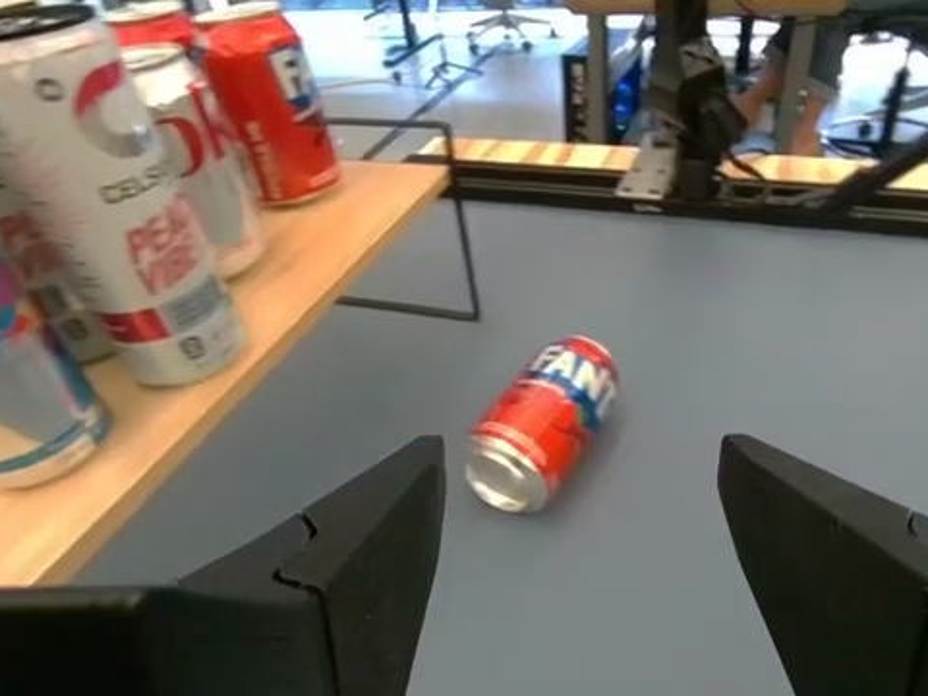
Moving 10 cm along the pointing direction, do the gripper's fingertips overshoot the red can seen at (532, 434)? Write 1 for yes and 0 for no.
0
Locate the red can seen at (532, 434) first; is the tall can seen at (29, 68) on its left or right side in the image?
left
How should the gripper move sideways to get away from the blue can seen at (0, 385): to the left or to the right?
right
To narrow the gap to the tall can seen at (29, 68), which vertical direction should the gripper move in the picture?
up
The red can seen at (532, 434) stays where it is. Does the tall can seen at (29, 68) need to move up or down in the image to get there?
down
In comparison to the red can seen at (532, 434), how is the tall can seen at (29, 68) placed relative to the camera: closer or farther?
closer
Assuming the blue can seen at (0, 385) stays put, should the tall can seen at (29, 68) be carried down or up in the picture to reach it?
down
Does the blue can seen at (0, 385) lie farther from the camera than the red can seen at (532, 434), or closer to it?
closer
